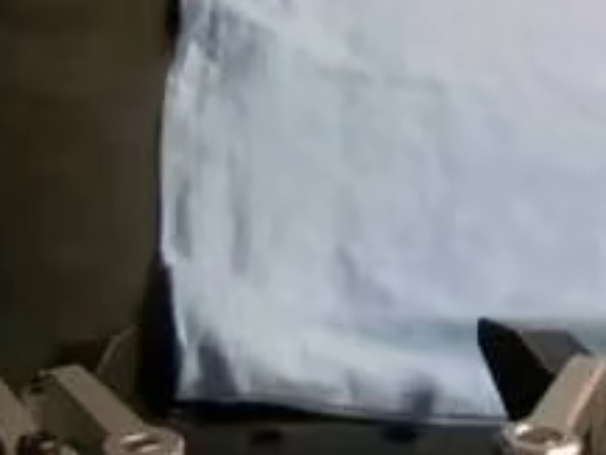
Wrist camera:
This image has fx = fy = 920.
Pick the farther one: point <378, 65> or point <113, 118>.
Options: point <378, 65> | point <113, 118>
point <378, 65>
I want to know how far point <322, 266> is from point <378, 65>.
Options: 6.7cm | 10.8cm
10.8cm
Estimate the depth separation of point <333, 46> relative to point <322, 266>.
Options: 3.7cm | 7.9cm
7.9cm
